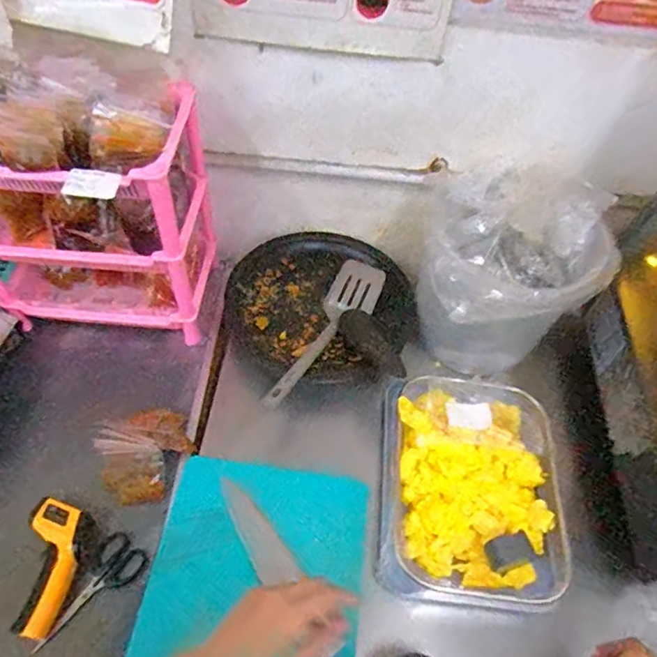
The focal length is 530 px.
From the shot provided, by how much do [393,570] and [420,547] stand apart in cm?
4.2

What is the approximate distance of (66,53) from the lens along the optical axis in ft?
1.99

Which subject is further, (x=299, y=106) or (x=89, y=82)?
(x=299, y=106)

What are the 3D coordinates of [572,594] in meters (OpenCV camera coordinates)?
(0.288, 0.314, 0.629)

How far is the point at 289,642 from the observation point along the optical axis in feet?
1.44

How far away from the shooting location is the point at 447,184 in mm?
740

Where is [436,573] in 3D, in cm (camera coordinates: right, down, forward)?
(12.6, 28.7, 62.2)

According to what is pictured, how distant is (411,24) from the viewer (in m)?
0.64

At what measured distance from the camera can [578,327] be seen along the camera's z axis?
82.5cm

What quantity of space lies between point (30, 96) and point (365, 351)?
1.728ft

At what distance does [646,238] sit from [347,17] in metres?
0.47

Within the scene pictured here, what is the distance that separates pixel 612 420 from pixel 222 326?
1.850 feet

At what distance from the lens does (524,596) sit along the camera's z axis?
1.979 feet

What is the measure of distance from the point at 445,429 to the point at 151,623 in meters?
0.41

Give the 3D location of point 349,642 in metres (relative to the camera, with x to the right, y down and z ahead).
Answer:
(0.022, 0.337, 0.570)

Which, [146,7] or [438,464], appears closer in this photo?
[146,7]

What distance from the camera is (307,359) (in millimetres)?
723

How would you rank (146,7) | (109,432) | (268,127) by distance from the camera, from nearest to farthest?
(146,7), (109,432), (268,127)

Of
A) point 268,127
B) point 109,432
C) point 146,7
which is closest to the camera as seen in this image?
point 146,7

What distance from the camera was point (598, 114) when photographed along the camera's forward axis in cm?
69.6

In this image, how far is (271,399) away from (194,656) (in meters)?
0.30

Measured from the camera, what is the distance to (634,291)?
0.72 metres

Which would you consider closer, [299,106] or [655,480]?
[655,480]
